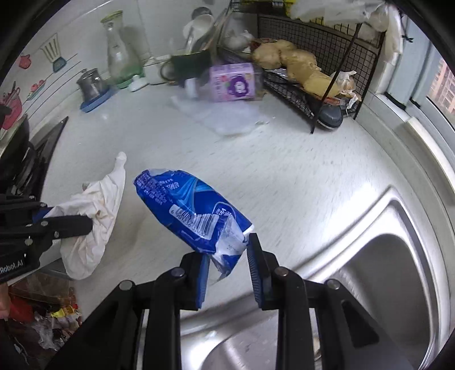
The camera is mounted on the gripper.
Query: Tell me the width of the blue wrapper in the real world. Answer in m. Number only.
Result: 0.039
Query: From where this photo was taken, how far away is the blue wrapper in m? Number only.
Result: 0.105
